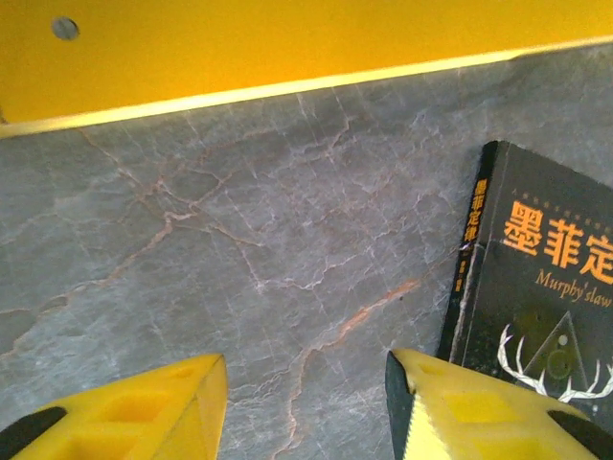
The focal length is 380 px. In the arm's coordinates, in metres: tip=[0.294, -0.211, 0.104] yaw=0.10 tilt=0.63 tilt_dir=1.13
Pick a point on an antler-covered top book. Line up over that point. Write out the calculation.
Antler-covered top book: pixel (529, 321)
Where the gripper would land: (241, 318)
Offset right in the picture ≈ 0.162 m
Offset up in the picture ≈ -0.009 m
Picture right, in the arm's axes = (cos(yaw), sin(yaw)) = (cos(0.10), sin(0.10)) = (0.995, 0.100)
Picture up, in the arm's axes = (-sin(yaw), cos(yaw)) = (-0.100, 0.995)
Move = offset right · picture right + offset up · picture up = 0.162 · (0.995, 0.100) + (-0.009) · (-0.100, 0.995) = (0.162, 0.007) m
New position = tip + move = (0.294, -0.211) + (0.162, 0.007) = (0.456, -0.204) m
Distance to move = √(0.162² + 0.007²) = 0.162 m
Lined up already (within 0.02 m)? 0.162 ≥ 0.02, so no
